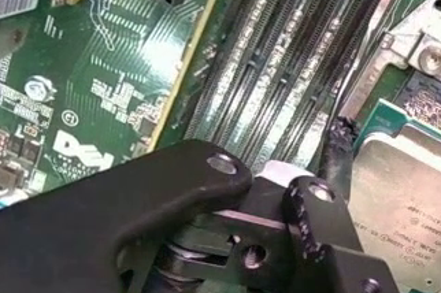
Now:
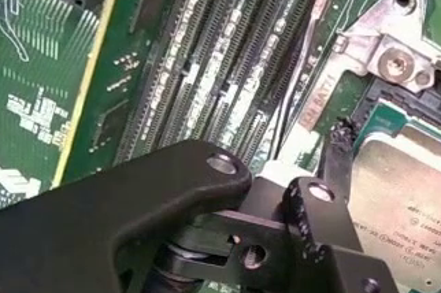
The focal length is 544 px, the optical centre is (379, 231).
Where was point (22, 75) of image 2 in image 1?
[107, 63]
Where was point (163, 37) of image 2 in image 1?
[235, 32]
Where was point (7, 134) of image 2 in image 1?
[88, 114]
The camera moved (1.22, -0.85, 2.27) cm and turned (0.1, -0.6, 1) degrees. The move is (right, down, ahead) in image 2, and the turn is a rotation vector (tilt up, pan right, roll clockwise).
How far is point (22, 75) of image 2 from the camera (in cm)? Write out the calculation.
Same point in image 1: (107, 63)
Lens distortion: too large to triangulate
Depth by eye ≈ 13.9 cm
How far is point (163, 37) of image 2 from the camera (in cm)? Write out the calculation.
Same point in image 1: (235, 32)
Lens distortion: small
With the camera's turn undone = (235, 32) rotated by (-0.1, 0.6, -1) degrees = (238, 36)
Disparity in x = 238 − 163 = 75 px
Pixels from centre = 238 − 379 = -141 px
Depth = (focal length × move right − pixels from centre × move ahead) ÷ disparity = (544 × 1.22 − (-141) × 2.27) ÷ 75 = (663.68 − (-320.07)) ÷ 75 = 983.75 ÷ 75 = 13.1 cm
